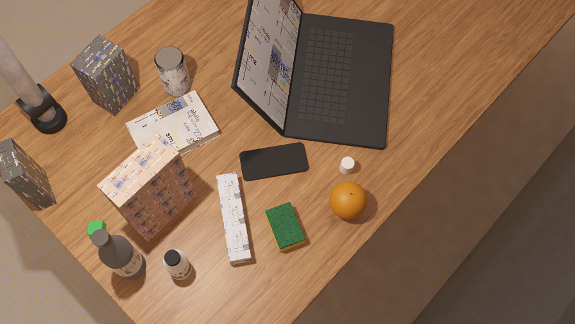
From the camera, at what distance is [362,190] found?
114.8 centimetres

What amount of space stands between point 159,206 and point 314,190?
13.66 inches

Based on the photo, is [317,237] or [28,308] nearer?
[317,237]

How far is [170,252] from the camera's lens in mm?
1041

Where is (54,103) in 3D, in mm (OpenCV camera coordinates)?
(-516, -130, 1189)

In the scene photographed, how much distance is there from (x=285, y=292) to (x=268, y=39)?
0.560 meters

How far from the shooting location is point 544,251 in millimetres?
905

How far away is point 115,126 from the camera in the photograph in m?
1.264

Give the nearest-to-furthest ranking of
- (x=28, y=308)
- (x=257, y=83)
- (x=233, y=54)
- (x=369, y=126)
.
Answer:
(x=257, y=83)
(x=369, y=126)
(x=233, y=54)
(x=28, y=308)

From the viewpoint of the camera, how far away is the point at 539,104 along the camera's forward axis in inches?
80.11

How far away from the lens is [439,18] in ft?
4.631

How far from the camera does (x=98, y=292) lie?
1722 mm

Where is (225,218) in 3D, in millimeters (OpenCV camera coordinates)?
(-132, 121, 1146)

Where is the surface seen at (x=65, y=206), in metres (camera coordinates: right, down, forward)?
(-0.490, 0.097, 1.185)

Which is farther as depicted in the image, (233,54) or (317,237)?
(233,54)

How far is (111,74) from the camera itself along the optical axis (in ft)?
3.833

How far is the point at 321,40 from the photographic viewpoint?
1359 millimetres

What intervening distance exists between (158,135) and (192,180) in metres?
0.239

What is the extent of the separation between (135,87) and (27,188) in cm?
34.7

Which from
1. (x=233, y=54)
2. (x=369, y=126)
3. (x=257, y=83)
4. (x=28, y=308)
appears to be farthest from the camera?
(x=28, y=308)

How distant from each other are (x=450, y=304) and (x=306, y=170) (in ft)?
1.638

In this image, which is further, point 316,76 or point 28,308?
point 28,308

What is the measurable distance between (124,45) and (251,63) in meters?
0.401
